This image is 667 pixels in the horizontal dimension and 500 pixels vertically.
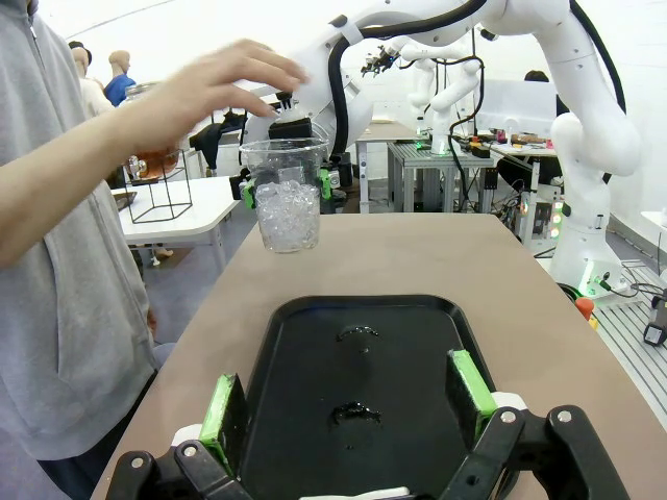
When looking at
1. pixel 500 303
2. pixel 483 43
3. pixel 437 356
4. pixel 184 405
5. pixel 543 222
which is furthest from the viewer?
pixel 483 43

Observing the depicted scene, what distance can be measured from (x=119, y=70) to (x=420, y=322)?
9.187 ft

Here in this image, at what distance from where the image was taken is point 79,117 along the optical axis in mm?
413

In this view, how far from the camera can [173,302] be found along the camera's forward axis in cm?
229.9

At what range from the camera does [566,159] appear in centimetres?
69.6

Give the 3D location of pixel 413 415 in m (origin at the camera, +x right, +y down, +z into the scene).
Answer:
(0.080, 0.163, 0.360)

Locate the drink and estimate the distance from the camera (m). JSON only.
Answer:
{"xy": [155, 160], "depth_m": 0.903}

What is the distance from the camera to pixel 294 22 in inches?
128.77

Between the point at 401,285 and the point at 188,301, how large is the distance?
2016mm

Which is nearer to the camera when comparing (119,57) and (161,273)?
(119,57)

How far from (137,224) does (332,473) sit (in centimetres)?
89.9

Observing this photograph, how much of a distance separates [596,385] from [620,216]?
341.1cm

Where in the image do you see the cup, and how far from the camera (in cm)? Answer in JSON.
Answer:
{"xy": [286, 193], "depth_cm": 35.0}

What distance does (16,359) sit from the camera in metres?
0.306

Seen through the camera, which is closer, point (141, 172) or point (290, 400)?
point (290, 400)

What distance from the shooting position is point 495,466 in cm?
7.8

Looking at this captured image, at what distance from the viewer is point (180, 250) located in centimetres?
301.1

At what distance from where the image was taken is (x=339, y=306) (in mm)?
550

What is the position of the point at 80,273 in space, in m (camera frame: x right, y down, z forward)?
(-0.316, 0.021, 0.395)
